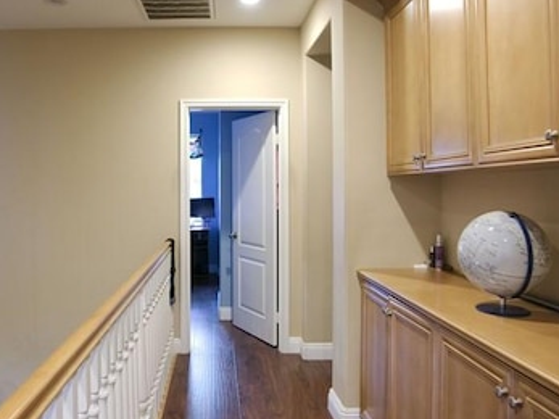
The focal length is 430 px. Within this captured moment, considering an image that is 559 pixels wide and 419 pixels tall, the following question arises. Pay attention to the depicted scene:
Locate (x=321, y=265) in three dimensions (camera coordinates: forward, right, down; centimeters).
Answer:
(373, 31, 46)

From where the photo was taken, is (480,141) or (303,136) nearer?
(480,141)

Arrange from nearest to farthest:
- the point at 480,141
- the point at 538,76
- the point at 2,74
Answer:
the point at 538,76 < the point at 480,141 < the point at 2,74

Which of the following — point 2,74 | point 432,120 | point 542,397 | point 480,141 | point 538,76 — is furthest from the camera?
point 2,74

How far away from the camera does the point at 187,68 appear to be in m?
3.61

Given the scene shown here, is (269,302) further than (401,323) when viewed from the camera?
Yes

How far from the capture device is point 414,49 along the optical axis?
7.45ft

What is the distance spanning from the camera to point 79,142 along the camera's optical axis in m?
3.49

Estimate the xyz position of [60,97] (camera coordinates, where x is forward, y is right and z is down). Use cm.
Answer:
(344, -195, -99)

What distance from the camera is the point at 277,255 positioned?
3873 mm

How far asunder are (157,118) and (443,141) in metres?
2.41

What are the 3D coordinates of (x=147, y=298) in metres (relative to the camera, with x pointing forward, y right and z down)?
(2.20, -0.71, 0.47)

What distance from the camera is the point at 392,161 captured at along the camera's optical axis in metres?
2.56

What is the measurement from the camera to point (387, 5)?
2542mm

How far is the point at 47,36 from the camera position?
340cm

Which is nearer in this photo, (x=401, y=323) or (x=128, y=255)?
(x=401, y=323)

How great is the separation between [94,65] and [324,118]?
206 centimetres

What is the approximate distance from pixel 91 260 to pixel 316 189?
2.05 m

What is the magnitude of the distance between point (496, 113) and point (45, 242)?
11.2 feet

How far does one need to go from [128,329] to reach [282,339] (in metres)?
2.31

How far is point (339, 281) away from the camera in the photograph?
2.72m

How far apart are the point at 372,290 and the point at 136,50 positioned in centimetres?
277

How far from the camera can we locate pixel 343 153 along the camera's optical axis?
8.51 feet
